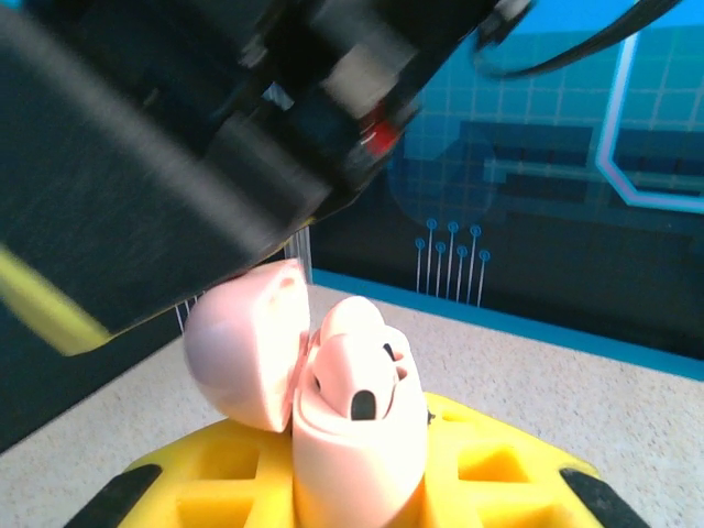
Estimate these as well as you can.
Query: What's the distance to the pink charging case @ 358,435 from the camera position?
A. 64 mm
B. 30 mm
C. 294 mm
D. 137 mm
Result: A.
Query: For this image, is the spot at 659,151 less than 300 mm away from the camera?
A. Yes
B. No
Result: B.
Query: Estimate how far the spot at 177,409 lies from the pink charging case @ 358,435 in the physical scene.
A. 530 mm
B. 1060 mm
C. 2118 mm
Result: A.
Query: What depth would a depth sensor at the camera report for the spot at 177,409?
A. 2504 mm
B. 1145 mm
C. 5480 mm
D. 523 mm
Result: D.
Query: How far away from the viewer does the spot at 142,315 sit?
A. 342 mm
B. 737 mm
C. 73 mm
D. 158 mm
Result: C.
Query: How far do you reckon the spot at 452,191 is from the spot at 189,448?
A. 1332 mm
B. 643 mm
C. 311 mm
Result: B.
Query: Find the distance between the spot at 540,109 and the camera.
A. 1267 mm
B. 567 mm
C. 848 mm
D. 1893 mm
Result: B.
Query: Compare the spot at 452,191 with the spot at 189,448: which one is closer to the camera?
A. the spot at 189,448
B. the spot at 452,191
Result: A.
